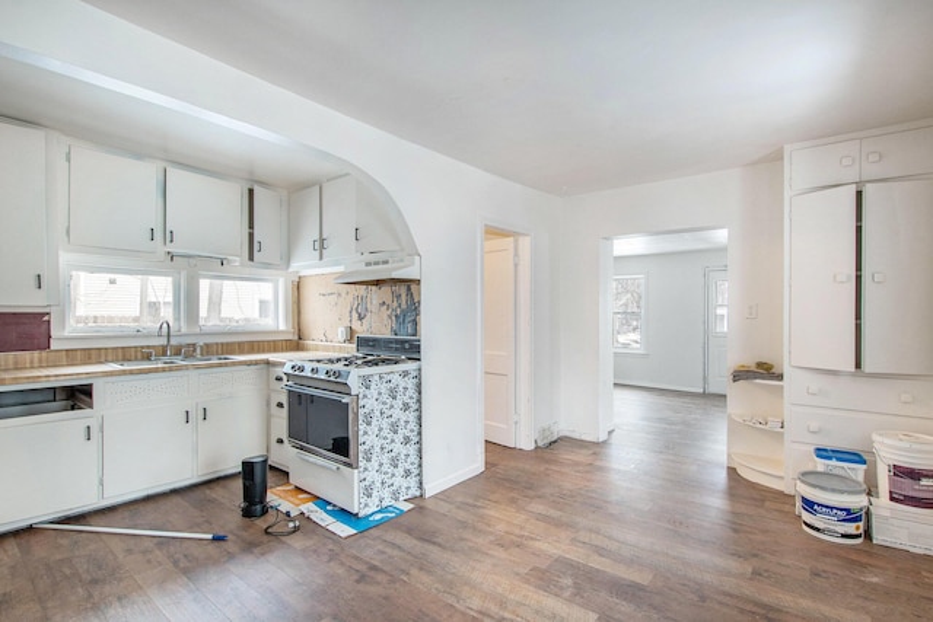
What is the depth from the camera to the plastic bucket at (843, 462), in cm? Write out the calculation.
Edges: (812, 453), (867, 468)
True span parallel to the image plane ≈ 36.2 cm
Span in the image = sqrt((867 - 812)^2 + (468 - 453)^2) = 57 px
Focal length ≈ 450 px
Distance from the camera = focal length * true span / span in the image = 450 * 36.2 / 57 = 285.8 cm
